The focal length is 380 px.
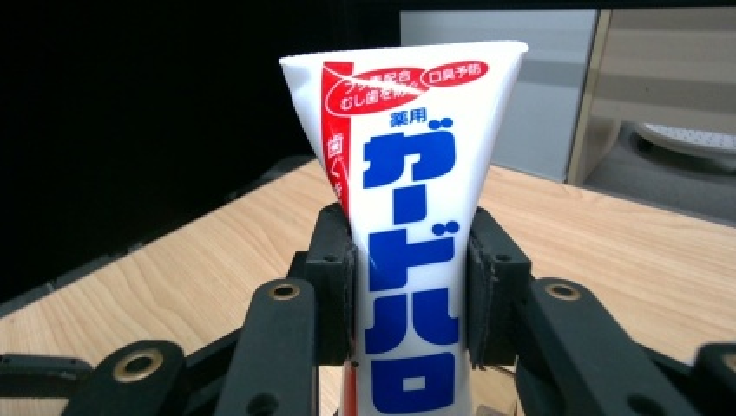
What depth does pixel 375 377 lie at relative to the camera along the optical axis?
8.4cm

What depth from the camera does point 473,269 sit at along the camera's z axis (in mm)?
81

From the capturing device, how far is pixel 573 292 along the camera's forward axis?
0.07 meters

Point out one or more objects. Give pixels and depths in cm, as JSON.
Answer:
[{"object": "tube", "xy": [408, 215], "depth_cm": 8.2}]

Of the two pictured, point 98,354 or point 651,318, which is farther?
point 98,354

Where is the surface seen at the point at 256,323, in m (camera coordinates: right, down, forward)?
(-0.018, 0.019, 0.063)

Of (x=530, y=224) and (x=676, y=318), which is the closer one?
(x=676, y=318)

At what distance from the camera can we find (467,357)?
3.38 inches

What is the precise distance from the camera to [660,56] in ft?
3.34

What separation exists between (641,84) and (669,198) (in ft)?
1.59

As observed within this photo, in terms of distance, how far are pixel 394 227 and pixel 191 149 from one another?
4.228ft

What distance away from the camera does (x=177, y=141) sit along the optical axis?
1.18 m

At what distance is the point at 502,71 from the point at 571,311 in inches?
2.04

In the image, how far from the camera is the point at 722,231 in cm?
30.0

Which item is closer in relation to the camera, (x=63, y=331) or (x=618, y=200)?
(x=63, y=331)

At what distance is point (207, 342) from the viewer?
10.26 inches

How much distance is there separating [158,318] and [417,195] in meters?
0.28

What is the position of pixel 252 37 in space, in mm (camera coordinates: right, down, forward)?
(-368, -557, 1214)
